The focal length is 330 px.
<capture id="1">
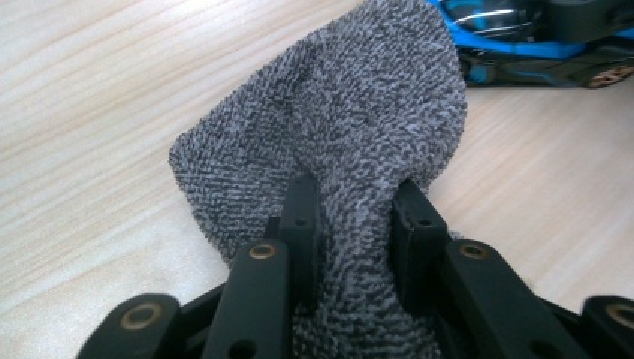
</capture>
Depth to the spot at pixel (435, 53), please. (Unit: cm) The camera is 8.8 cm from the spot at pixel (435, 53).
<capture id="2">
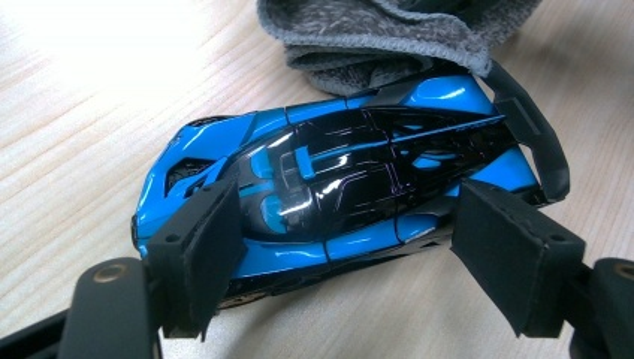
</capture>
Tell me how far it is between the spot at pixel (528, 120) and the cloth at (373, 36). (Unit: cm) It's about 6.5 cm.
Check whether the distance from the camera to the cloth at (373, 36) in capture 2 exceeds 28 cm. nope
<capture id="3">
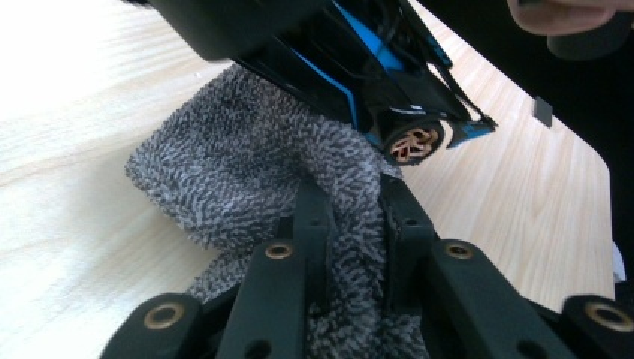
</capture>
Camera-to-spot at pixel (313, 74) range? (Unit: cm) That's 8.0 cm.
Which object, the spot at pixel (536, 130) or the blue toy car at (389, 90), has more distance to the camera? The spot at pixel (536, 130) lies farther out.
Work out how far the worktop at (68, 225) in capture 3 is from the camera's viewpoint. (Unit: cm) 11.3 cm, roughly.
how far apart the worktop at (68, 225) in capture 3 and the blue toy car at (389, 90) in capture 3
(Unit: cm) Close to 11.7 cm.
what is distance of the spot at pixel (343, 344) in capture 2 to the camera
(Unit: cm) I'd say 11.2 cm.
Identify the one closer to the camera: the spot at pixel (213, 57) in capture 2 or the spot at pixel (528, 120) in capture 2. The spot at pixel (528, 120) in capture 2 sits closer.
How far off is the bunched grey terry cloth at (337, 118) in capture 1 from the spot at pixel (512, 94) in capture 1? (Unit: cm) Looks like 13.1 cm.
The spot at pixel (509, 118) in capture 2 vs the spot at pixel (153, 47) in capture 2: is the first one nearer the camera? yep
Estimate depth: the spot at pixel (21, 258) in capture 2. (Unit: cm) 12.1 cm from the camera.
